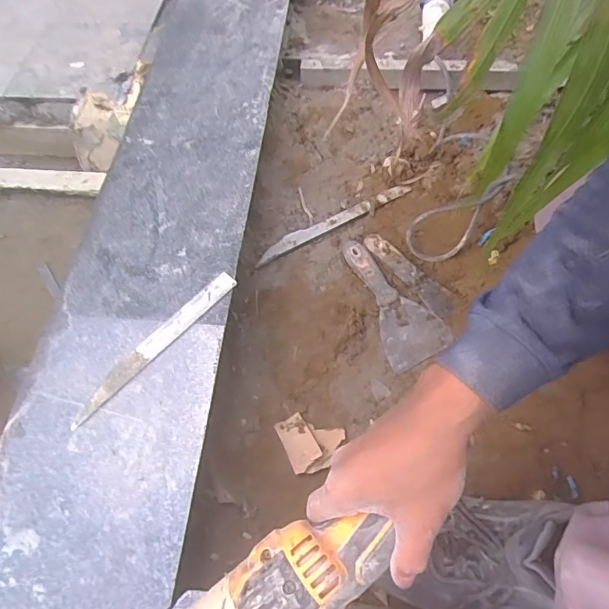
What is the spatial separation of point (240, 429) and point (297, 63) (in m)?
0.64

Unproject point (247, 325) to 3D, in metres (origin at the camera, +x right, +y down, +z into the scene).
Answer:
(-0.079, 0.029, 0.620)

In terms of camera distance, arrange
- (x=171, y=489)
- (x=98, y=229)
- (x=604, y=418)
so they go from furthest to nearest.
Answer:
1. (x=98, y=229)
2. (x=604, y=418)
3. (x=171, y=489)

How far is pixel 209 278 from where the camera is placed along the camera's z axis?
538 millimetres

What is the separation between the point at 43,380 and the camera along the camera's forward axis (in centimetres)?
49.4

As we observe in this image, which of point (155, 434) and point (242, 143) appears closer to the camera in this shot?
point (155, 434)

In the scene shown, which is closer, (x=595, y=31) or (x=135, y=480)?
(x=595, y=31)

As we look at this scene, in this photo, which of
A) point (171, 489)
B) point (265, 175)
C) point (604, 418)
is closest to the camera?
point (171, 489)

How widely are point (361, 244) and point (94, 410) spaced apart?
1.359ft

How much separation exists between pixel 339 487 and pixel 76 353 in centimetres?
36.2

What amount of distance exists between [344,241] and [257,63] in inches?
13.33

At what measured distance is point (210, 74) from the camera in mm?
728

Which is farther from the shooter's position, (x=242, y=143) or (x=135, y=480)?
(x=242, y=143)

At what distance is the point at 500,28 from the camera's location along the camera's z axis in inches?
5.97

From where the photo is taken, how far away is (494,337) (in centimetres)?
27.6

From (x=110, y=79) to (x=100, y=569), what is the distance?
2501 millimetres

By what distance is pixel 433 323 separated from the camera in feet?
2.02

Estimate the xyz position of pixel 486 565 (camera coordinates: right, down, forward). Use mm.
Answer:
(167, 240, 411)

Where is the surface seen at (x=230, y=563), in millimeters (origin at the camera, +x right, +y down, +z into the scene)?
(-84, 296, 511)

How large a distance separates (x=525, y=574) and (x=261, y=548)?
0.682ft

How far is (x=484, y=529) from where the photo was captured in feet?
1.36

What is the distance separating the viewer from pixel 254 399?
59.1cm

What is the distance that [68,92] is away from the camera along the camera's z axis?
91.42 inches
